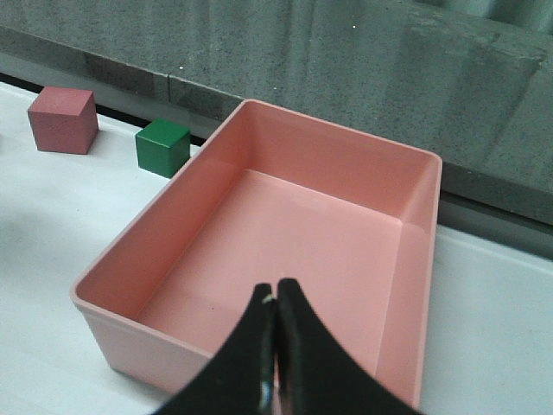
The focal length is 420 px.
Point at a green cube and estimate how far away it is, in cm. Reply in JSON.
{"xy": [164, 142], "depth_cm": 51.2}
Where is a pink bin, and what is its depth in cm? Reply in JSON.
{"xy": [321, 203], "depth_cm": 53.3}
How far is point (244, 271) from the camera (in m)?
0.436
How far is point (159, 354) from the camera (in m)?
0.291
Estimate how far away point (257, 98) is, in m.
0.529
